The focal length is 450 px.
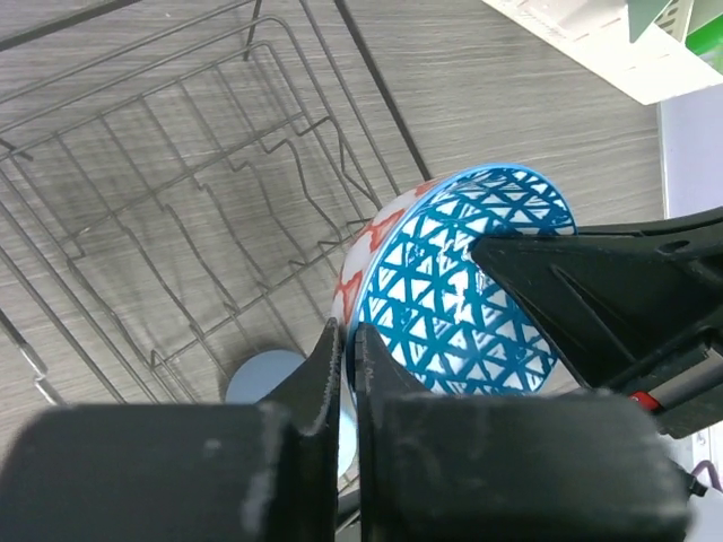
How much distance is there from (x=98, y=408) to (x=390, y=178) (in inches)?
15.69

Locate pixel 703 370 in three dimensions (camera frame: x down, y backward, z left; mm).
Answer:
(32, -146, -113)

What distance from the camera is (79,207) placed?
317 millimetres

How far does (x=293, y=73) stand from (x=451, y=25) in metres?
0.176

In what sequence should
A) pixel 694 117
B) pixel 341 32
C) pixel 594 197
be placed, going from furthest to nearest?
1. pixel 694 117
2. pixel 594 197
3. pixel 341 32

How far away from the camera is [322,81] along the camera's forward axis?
38.6 cm

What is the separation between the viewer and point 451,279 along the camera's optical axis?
210 millimetres

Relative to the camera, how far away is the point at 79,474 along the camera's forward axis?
0.030 meters

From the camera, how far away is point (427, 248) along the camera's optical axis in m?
0.201

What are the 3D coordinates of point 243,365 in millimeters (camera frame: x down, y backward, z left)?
(72, -347, 93)

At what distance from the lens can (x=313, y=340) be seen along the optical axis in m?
0.400

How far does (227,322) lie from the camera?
0.360 metres

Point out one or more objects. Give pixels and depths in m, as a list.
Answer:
- bowl (452,282): 0.211 m

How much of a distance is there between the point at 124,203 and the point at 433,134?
0.925 feet

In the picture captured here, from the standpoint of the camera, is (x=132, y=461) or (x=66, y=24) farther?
(x=66, y=24)

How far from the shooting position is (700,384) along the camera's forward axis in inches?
5.78

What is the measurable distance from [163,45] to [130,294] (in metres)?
0.190

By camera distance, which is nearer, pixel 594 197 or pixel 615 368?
pixel 615 368
